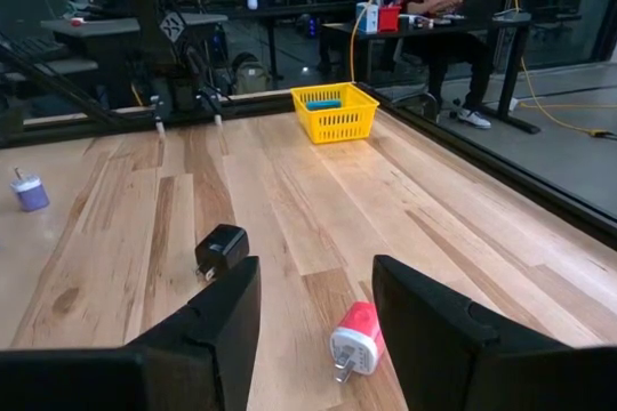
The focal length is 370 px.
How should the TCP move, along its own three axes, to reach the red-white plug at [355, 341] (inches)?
right by 1.2 inches, down by 3.8 inches, forward by 3.2 inches

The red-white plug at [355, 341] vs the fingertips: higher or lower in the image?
lower

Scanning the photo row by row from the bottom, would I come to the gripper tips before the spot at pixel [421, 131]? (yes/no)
yes

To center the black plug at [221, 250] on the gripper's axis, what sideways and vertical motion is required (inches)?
left by 2.6 inches, down by 3.4 inches

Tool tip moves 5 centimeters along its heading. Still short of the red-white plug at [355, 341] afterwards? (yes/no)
yes

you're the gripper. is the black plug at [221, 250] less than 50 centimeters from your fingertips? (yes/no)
yes

